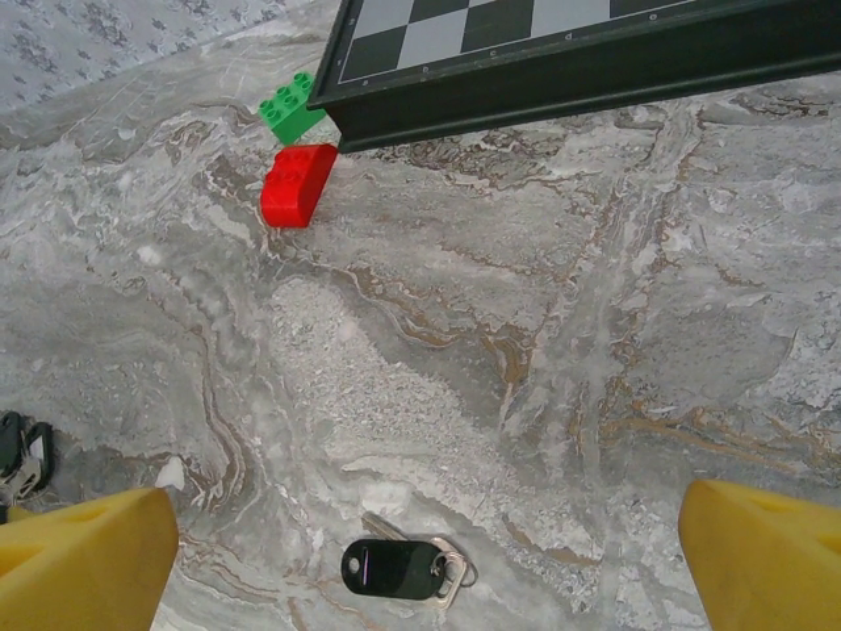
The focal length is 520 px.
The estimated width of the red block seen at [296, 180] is 36mm.
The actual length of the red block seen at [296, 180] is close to 57mm.
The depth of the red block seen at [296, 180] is 325mm.
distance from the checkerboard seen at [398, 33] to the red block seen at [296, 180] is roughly 112mm
